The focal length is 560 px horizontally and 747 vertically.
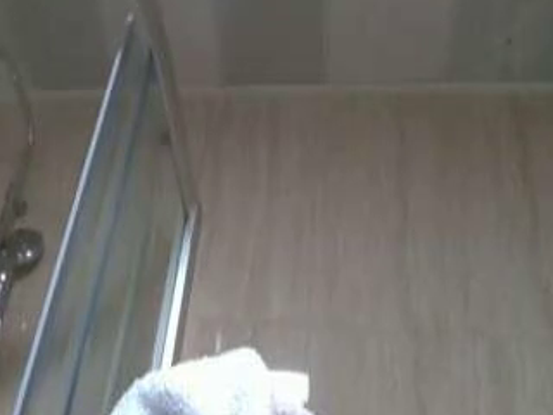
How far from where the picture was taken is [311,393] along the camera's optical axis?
118.5 centimetres

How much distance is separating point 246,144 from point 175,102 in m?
0.35

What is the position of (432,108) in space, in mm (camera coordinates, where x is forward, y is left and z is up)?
(1573, -405, 191)

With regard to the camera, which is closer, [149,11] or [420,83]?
[149,11]

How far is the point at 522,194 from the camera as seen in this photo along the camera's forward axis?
142.1cm

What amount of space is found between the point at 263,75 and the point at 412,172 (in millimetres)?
445

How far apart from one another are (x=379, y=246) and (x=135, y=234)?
589 millimetres

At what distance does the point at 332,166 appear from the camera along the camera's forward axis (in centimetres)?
149.0

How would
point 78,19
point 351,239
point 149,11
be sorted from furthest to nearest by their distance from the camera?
point 78,19 → point 351,239 → point 149,11

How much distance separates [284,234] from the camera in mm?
1389

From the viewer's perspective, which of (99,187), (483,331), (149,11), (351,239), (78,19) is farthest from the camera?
(78,19)

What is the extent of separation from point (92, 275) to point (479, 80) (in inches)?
44.46

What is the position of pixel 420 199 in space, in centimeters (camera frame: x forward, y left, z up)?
(142.5, -34.4, 1.0)

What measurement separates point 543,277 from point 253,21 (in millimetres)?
829

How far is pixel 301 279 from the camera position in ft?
4.35

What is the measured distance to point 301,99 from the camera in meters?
1.61

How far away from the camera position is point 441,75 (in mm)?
1570

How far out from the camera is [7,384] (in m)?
1.21

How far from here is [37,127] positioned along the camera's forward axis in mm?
1603

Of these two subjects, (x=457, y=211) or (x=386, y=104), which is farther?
(x=386, y=104)

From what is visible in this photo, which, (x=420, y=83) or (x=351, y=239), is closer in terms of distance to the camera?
(x=351, y=239)

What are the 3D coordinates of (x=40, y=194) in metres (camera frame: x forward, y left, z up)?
(1.471, 0.636, 0.028)

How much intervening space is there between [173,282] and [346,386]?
0.42 m
